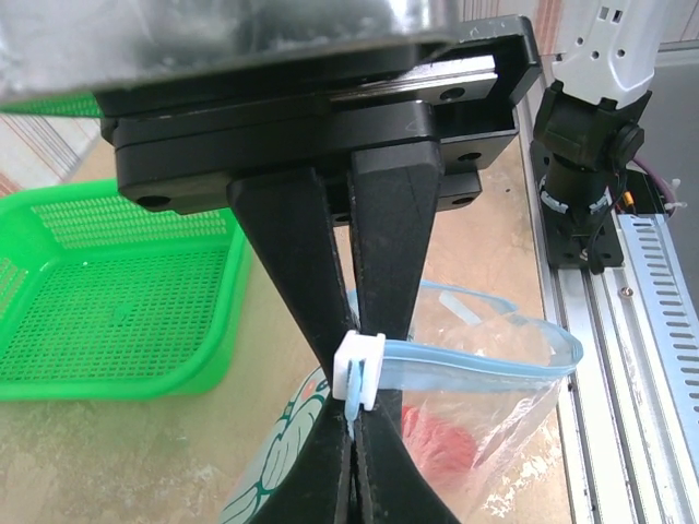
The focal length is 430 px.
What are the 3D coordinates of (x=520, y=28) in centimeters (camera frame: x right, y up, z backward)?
(3.9, 5.1, -9.3)

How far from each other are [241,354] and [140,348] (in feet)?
0.396

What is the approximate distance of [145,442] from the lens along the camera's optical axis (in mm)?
407

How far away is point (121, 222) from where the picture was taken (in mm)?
536

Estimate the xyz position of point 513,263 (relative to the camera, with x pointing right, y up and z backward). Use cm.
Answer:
(18.0, -0.5, -45.3)

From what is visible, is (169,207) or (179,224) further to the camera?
(179,224)

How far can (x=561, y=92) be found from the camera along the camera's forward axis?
38.0 cm

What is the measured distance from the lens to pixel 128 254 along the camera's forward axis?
56.0 cm

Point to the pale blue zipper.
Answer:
(470,367)

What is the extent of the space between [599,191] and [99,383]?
0.507 meters

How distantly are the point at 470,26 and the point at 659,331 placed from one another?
1.324 ft

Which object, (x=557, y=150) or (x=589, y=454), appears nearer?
(x=589, y=454)

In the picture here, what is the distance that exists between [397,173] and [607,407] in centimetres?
36.7

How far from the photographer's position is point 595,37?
1.085 ft

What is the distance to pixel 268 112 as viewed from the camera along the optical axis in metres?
0.088

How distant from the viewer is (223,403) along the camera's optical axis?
417 mm

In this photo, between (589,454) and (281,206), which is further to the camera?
(589,454)

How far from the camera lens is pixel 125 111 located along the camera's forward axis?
0.285 feet
